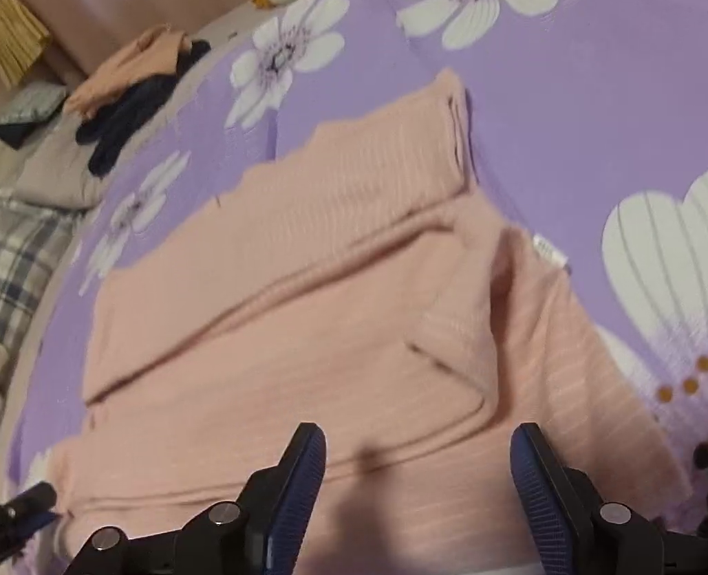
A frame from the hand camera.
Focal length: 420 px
Input: Camera-to-pixel (100, 117) range?
Output: about 72.0 cm
Input: Pixel (257, 512) closer than 4 cm to the lens? (yes/no)
Output: no
Input: At what distance from the camera does pixel (158, 230) appear?
Output: about 46.7 cm
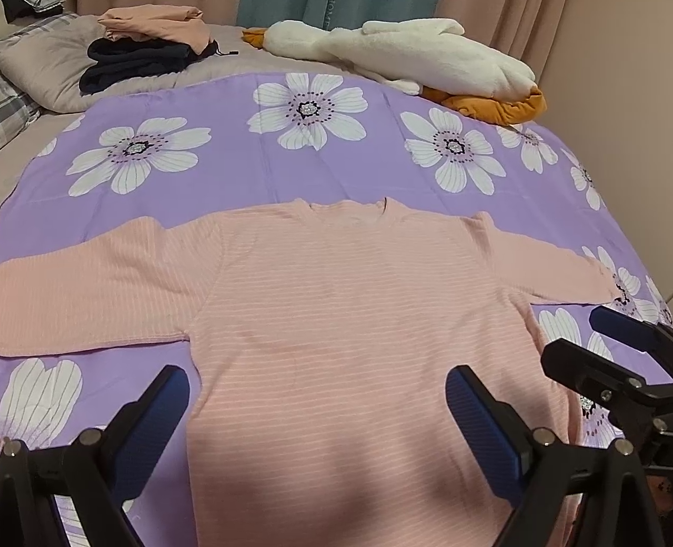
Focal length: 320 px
Input: Camera-to-pixel (319, 112) range?
Output: about 56.7 cm
Input: Pixel (570, 440) closer than 10 cm to the lens? (yes/no)
Output: no
Input: At what distance from the camera does pixel (192, 58) appear?
Output: about 54.8 cm
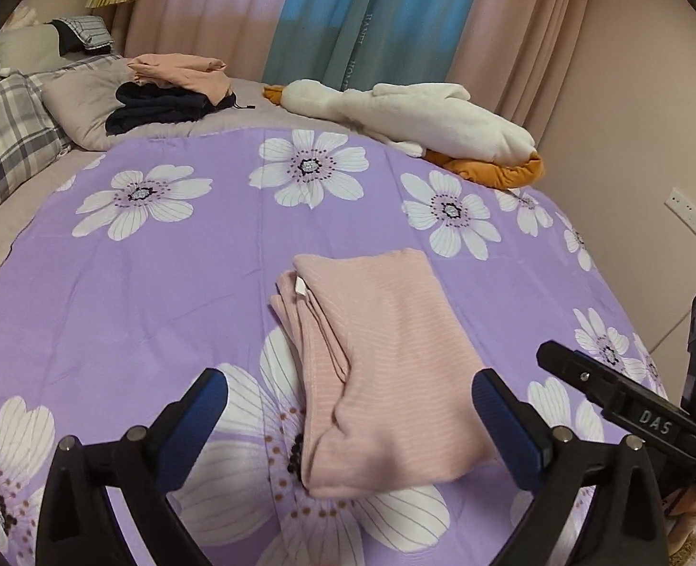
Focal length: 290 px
Input: Camera-to-pixel (561, 254) range?
Output: about 64.5 cm
Input: Pixel (533, 232) closer than 200 cm to the lens? (yes/no)
Output: yes
Input: At what distance from the camera does pixel (338, 416) appear?
Output: about 17.9 cm
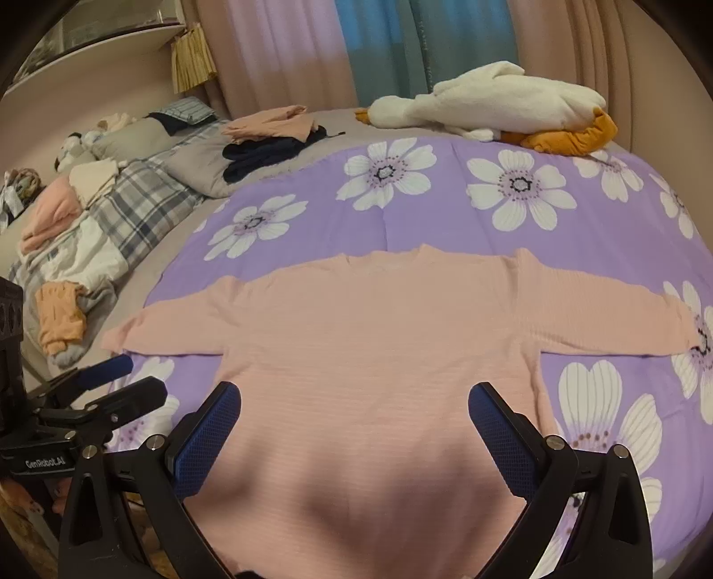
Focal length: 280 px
Input: Camera-to-pixel (301, 242) range?
Output: about 48.8 cm
Input: Pixel (297, 145) closer than 110 cm to the lens? (yes/no)
Output: yes
Input: At what distance from the camera does pixel (399, 371) appear?
Output: about 26.8 cm
